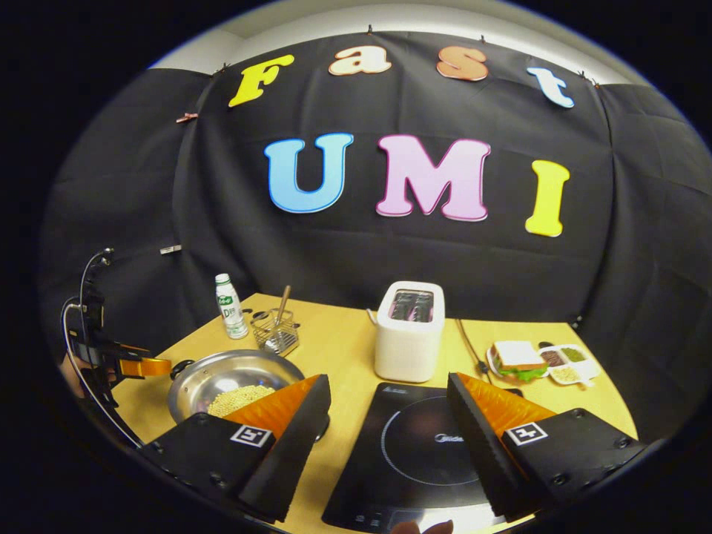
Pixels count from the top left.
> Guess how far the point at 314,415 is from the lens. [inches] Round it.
Roughly 4 in from the viewpoint.
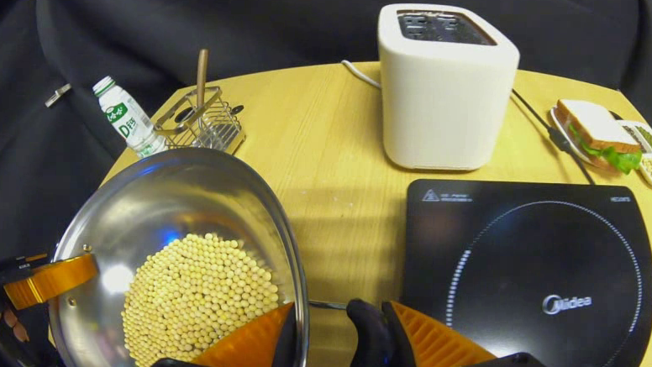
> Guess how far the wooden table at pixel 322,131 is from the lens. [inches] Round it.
Roughly 15 in from the viewpoint.
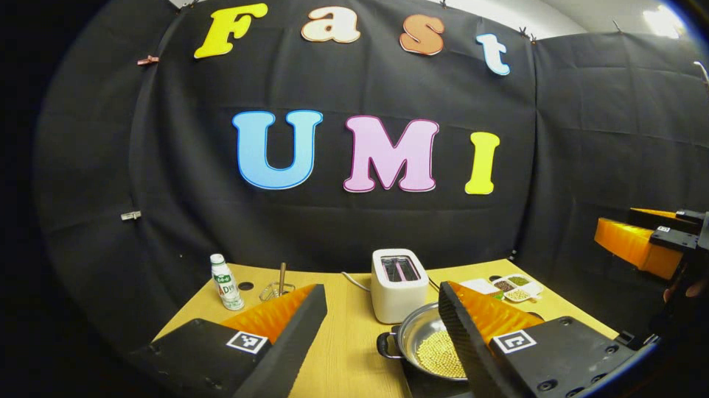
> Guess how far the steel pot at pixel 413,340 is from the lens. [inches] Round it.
Roughly 14 in from the viewpoint.
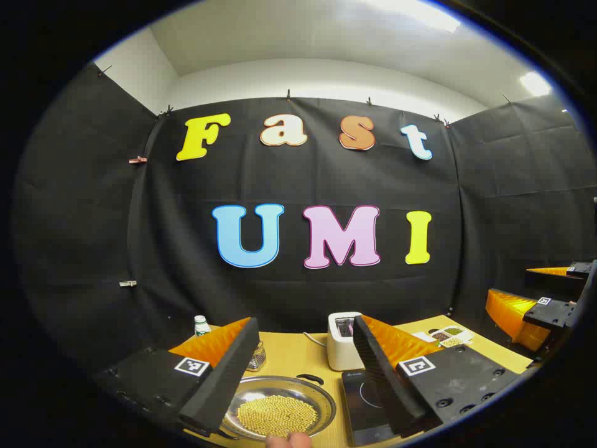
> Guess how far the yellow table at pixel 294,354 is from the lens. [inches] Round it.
Roughly 21 in from the viewpoint.
